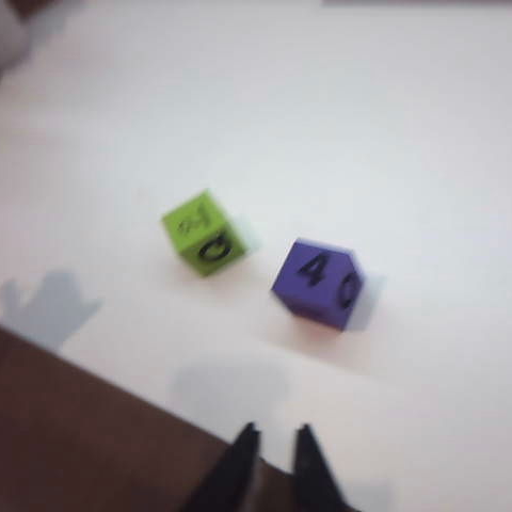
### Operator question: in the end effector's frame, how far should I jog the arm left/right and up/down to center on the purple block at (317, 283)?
0.2 cm left, 12.5 cm down

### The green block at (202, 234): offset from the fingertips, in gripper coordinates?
10.4 cm left, 12.3 cm down, 30.3 cm forward

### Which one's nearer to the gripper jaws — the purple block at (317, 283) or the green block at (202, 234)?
The purple block

